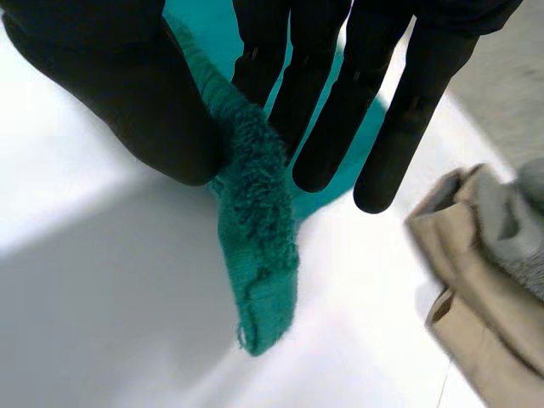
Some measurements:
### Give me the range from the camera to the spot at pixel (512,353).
About 0.252 m.

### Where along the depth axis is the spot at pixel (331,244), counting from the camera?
About 0.242 m.

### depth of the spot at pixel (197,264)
About 0.181 m.

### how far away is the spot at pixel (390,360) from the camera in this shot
About 0.224 m.

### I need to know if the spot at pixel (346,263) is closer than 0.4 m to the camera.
Yes.

